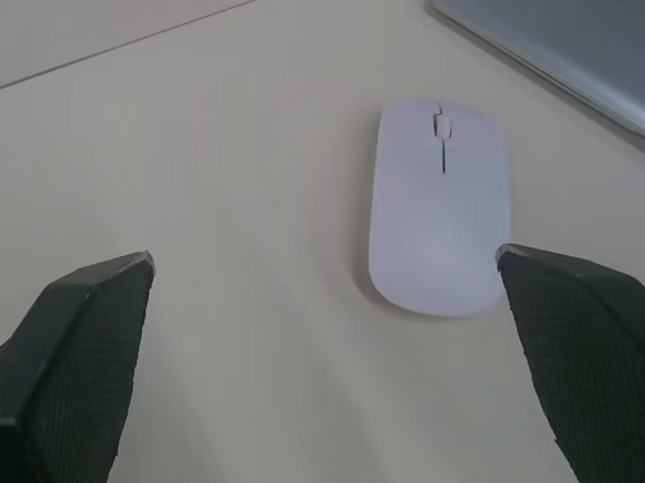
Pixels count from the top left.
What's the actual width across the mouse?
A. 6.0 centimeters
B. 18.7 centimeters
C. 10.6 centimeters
A

